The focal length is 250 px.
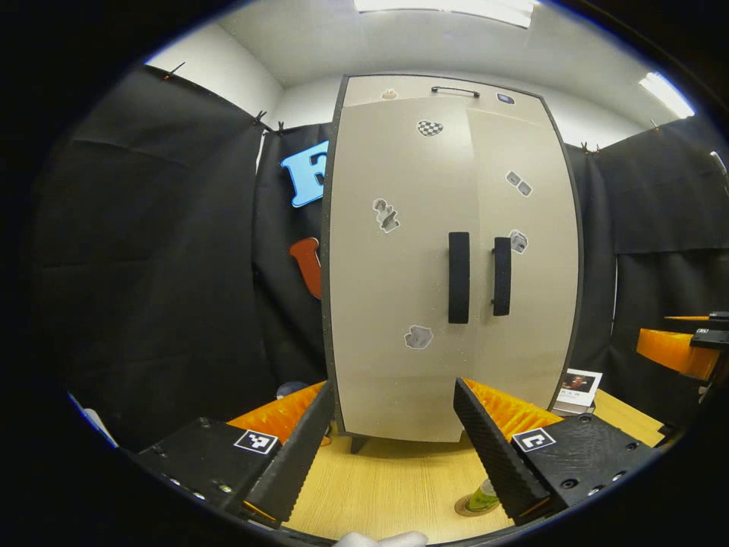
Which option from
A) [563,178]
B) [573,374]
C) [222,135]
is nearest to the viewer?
[563,178]

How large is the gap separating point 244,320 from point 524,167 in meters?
1.07

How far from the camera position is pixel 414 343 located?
0.39 m

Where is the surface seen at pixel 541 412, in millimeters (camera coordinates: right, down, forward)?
(80, 76, 75)

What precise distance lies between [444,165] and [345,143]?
0.19m

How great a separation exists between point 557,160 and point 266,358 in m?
1.30

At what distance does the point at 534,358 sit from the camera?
14.64 inches

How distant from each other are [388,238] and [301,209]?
72.1cm

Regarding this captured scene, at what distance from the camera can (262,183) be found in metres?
0.96

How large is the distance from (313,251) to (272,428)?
3.102ft

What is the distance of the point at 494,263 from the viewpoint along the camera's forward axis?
350 mm

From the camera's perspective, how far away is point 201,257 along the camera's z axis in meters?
0.71

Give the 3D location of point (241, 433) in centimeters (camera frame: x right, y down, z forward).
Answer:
(-5.3, 7.1, 6.8)

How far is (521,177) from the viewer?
355 millimetres

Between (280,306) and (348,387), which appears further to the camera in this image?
(280,306)

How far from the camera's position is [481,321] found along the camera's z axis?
380mm

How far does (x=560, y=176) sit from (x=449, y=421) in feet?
1.99

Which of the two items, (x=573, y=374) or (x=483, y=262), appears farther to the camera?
(x=573, y=374)

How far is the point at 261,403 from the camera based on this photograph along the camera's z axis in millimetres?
915

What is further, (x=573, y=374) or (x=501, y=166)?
(x=573, y=374)

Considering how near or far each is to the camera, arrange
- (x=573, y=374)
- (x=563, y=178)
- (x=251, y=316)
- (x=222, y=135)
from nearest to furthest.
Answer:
(x=563, y=178), (x=573, y=374), (x=222, y=135), (x=251, y=316)

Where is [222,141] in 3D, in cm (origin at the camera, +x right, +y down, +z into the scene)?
(-55.7, -55.2, 67.4)

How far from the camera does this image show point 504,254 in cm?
34.1
